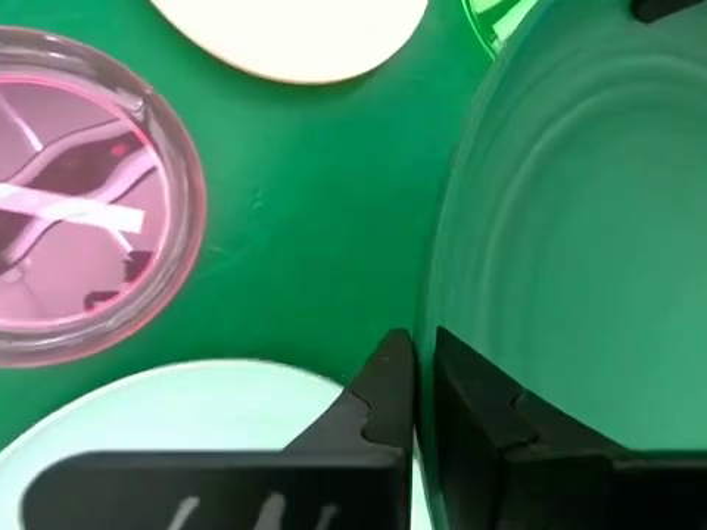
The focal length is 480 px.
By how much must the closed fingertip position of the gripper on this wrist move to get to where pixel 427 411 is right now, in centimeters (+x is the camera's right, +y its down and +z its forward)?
(0.0, 0.8, -1.9)

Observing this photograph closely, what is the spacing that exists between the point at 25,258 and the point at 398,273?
0.20 meters

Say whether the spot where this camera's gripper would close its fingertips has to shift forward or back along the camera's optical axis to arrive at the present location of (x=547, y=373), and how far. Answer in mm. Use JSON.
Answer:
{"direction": "forward", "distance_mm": 26}

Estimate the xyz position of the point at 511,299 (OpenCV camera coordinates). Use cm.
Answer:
(4.5, 1.0, 13.4)

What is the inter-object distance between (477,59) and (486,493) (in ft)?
1.08

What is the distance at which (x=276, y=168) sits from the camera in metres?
0.28

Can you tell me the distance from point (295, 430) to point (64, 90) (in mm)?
217

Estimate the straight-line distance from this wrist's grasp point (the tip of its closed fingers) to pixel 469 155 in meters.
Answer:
0.05

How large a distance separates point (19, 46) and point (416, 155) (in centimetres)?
22.1

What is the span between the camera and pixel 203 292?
266 millimetres

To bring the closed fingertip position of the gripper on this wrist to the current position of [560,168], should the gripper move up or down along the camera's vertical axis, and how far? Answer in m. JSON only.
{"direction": "up", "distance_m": 0.050}

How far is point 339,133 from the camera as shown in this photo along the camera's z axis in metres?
0.30

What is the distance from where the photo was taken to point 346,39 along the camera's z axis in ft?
0.96

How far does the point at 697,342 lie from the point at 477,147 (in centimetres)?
10.7

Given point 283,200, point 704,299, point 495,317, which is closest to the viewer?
point 495,317

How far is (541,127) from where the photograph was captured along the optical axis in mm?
141

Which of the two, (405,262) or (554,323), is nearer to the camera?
(554,323)

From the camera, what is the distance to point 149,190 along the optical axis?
0.843 feet

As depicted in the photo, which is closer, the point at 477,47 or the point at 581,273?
the point at 581,273

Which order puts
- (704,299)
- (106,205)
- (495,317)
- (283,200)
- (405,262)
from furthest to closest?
(405,262) → (283,200) → (106,205) → (704,299) → (495,317)

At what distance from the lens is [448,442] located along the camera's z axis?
78 millimetres

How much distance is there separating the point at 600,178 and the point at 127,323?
0.752ft

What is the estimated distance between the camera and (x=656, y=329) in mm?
153

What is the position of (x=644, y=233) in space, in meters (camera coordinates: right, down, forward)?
(0.097, -0.011, 0.154)

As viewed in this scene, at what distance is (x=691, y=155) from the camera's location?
0.522 feet

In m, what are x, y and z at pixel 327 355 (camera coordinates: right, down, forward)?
(-0.015, 0.055, 0.290)

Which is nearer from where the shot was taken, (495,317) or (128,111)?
(495,317)
